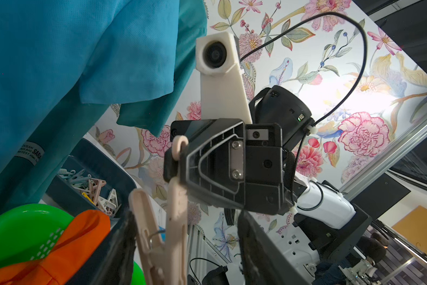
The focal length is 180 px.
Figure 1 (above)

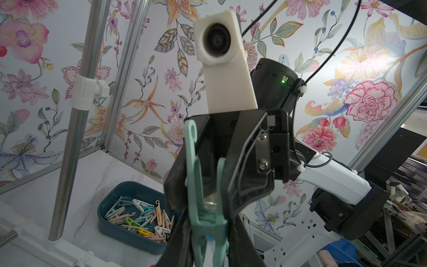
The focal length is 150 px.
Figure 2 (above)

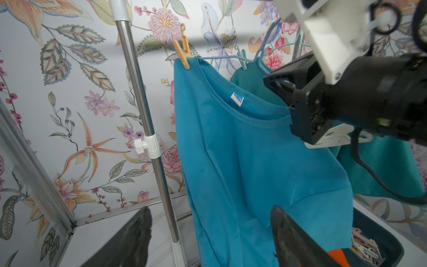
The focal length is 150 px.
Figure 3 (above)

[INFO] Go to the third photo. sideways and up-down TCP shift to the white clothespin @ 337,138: Right by 14.8 cm and up by 0.0 cm
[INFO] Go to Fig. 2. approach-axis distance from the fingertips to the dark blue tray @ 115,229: 18.2 cm
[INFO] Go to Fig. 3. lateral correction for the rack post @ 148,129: Left
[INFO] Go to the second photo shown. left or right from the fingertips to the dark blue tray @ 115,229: Left
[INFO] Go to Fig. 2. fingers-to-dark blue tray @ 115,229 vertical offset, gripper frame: Down by 31.2 cm
